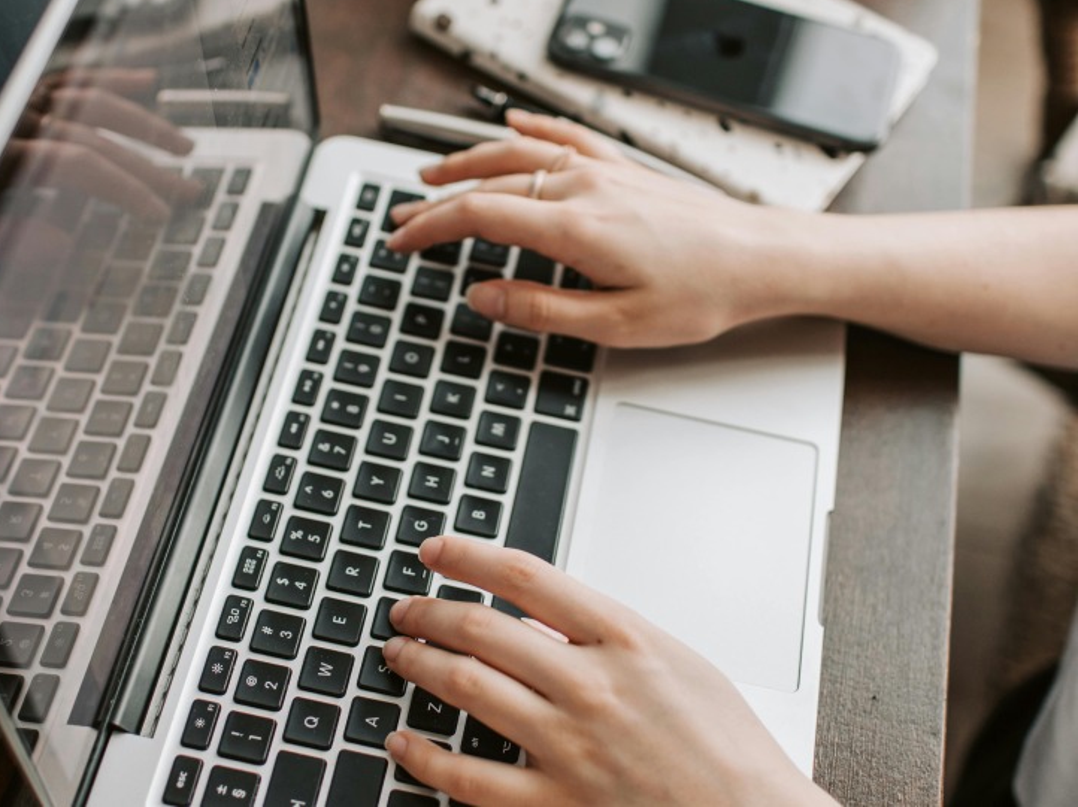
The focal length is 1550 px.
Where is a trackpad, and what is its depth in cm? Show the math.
Location: (705, 536)
Edges: (621, 404), (798, 682)
Size in pixels = √((798 − 621)² + (682 − 404)²) = 330 px
Physical size ≈ 12.9 cm
Distance from the camera = focal length × physical size / size in pixels = 1550 × 12.9 / 330 = 60.6 cm
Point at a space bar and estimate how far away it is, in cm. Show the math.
Location: (541, 495)
Edges: (515, 615), (556, 427)
Size in pixels = √((556 − 515)² + (615 − 427)²) = 192 px
Physical size ≈ 7.6 cm
Distance from the camera = focal length × physical size / size in pixels = 1550 × 7.6 / 192 = 61.4 cm
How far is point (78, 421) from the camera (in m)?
0.512
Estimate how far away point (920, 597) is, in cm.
61.0
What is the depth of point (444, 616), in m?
0.563
